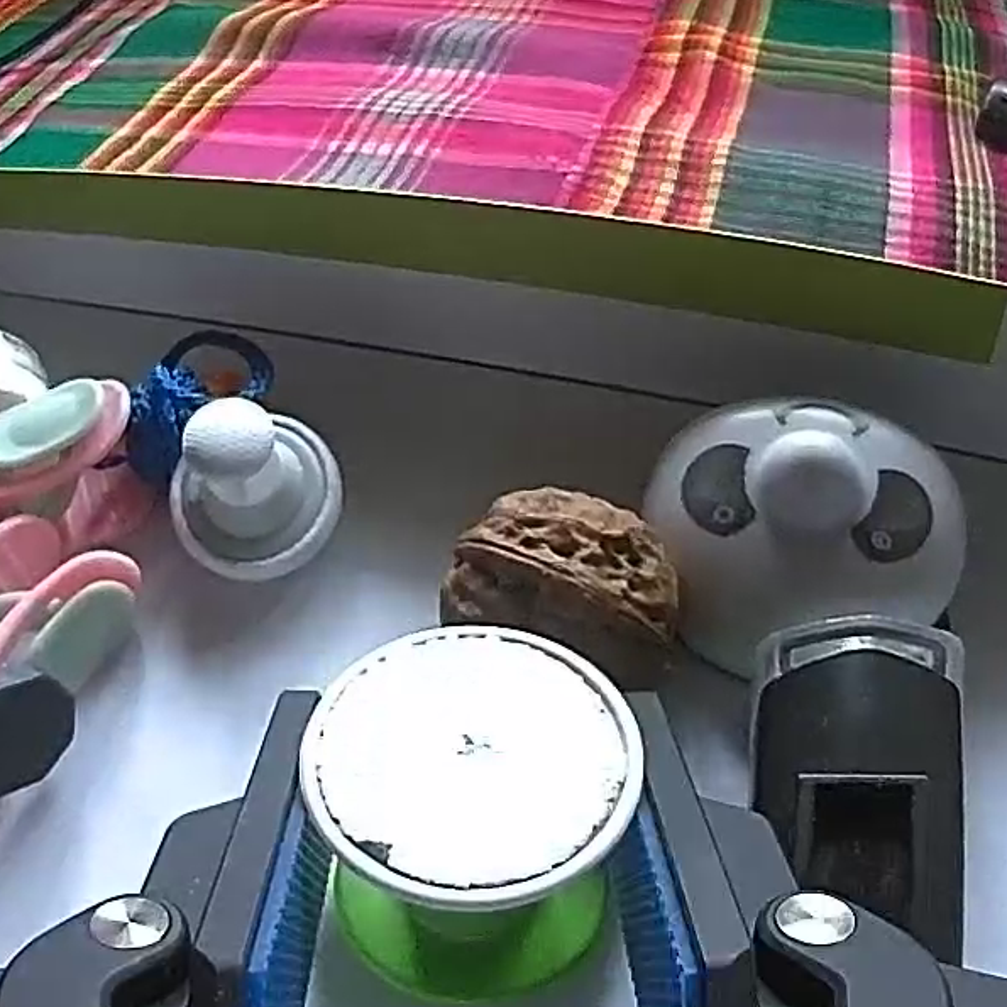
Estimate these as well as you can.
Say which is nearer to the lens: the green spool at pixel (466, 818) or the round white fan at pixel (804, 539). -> the green spool
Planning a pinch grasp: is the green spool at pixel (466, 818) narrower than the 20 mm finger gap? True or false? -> false
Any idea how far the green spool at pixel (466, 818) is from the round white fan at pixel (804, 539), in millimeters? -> 61 mm
